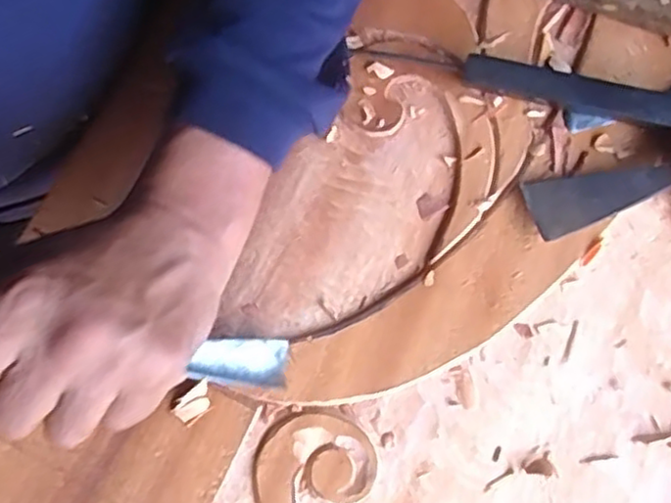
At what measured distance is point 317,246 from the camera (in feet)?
1.33

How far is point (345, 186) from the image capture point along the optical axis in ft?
1.35

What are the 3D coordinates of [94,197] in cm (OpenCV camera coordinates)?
(-14.2, -3.1, 40.8)

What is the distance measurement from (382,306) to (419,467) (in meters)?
0.09

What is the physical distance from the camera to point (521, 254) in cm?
39.6

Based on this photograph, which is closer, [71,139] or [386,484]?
[386,484]

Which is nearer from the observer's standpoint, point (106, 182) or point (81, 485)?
point (81, 485)

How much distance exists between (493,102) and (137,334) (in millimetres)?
256

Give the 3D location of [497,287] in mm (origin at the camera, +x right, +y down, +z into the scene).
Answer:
(95, 22, 392)

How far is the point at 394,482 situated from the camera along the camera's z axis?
0.37 m

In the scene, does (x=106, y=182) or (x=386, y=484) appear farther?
(x=106, y=182)

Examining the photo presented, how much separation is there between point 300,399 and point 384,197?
0.13 meters

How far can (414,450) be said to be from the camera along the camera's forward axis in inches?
14.75

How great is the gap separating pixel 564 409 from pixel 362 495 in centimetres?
12.3

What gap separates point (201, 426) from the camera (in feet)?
1.24

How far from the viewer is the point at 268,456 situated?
1.222 feet

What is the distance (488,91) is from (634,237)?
12.4cm

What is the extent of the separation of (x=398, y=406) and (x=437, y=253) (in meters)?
0.09

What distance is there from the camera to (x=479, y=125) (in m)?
0.42

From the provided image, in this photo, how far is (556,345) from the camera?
15.24 inches

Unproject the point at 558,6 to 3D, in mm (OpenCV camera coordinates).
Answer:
(143, -155, 432)
